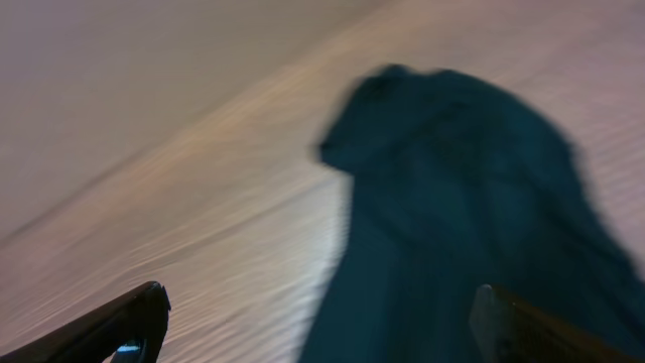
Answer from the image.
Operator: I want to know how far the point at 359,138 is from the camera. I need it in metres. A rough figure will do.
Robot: approximately 0.35 metres
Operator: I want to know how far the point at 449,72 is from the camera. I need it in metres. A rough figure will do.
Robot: approximately 0.33 metres
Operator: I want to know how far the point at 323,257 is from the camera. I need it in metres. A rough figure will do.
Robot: approximately 0.33 metres
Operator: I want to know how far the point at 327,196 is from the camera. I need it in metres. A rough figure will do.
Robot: approximately 0.34 metres
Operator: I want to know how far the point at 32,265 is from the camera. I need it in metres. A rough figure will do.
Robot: approximately 0.47 metres
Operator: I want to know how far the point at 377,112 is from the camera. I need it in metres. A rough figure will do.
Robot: approximately 0.35 metres
